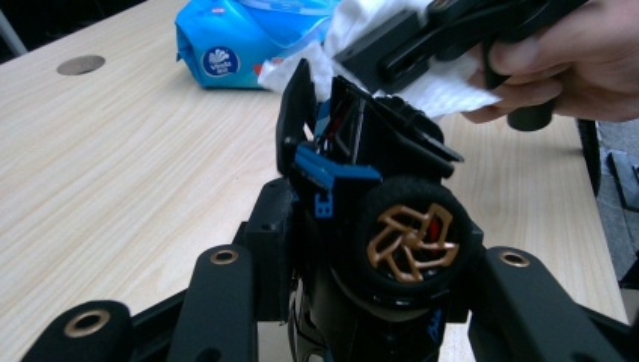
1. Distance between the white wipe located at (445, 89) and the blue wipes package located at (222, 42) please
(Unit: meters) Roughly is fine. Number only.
0.24
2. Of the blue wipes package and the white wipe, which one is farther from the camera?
blue wipes package
